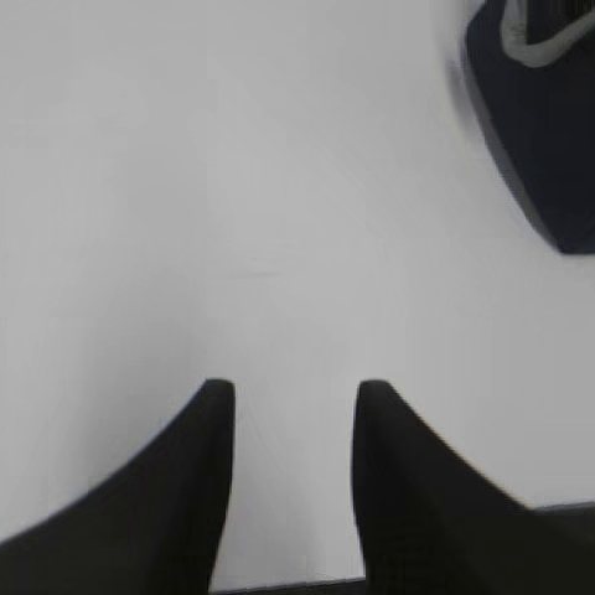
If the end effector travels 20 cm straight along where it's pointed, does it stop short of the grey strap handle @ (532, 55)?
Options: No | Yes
Yes
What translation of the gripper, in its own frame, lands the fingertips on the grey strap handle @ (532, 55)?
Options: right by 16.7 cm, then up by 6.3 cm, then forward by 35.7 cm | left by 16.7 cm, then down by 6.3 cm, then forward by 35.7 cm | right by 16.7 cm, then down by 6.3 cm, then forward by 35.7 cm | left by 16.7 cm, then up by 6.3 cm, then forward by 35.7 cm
right by 16.7 cm, then up by 6.3 cm, then forward by 35.7 cm
